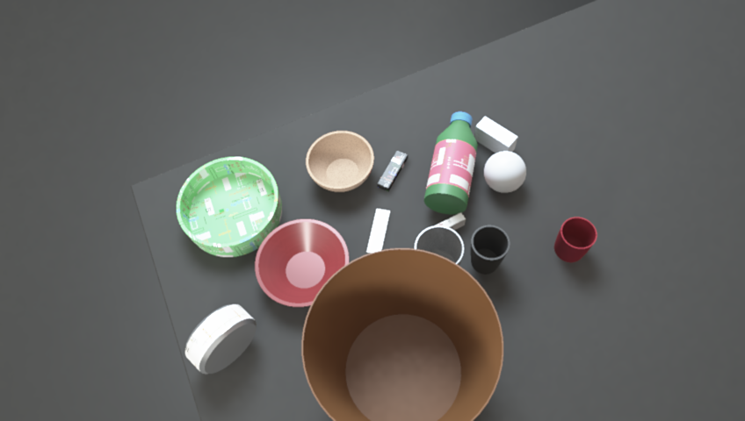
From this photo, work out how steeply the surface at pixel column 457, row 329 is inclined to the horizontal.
About 75 deg.
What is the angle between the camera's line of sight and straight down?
About 27 deg.
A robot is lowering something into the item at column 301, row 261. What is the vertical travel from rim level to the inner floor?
About 29 mm.
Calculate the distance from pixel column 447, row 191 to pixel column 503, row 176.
About 81 mm.
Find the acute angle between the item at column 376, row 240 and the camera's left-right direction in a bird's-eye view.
About 78 deg.
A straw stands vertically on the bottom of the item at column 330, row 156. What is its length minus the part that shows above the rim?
About 36 mm.
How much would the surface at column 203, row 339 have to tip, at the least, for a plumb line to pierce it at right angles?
About 20 deg.
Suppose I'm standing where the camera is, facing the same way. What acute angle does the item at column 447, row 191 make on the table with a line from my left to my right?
About 77 deg.
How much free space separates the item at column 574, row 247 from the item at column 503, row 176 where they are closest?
About 80 mm.
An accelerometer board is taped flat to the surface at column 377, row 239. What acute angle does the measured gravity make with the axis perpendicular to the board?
About 0 deg.
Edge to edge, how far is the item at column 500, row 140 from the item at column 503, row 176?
About 10 mm.
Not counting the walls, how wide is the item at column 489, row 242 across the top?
About 43 mm.
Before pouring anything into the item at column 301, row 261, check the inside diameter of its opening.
About 113 mm.
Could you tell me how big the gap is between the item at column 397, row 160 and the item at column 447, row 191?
About 40 mm.
